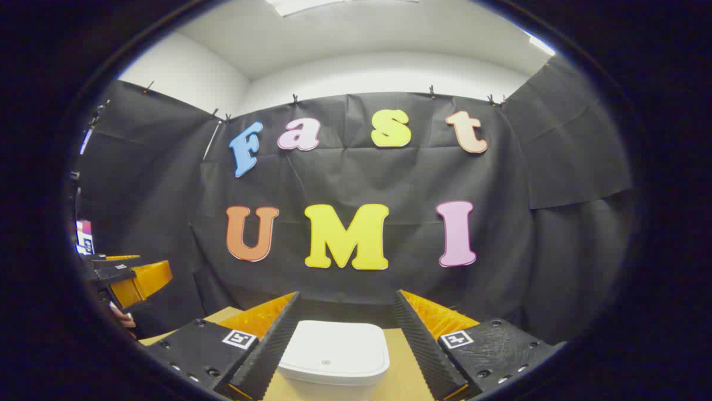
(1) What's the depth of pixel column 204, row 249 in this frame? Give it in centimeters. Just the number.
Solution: 73.4
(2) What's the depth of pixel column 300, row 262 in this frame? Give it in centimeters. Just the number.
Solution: 72.7
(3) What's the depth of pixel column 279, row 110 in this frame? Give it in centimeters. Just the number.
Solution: 96.4
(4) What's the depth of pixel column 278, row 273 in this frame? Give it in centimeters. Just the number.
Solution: 71.6
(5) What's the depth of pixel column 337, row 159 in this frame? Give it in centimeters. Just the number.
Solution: 84.5
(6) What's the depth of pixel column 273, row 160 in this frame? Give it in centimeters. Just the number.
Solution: 86.9
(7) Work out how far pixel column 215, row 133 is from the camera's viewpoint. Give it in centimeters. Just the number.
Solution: 90.0
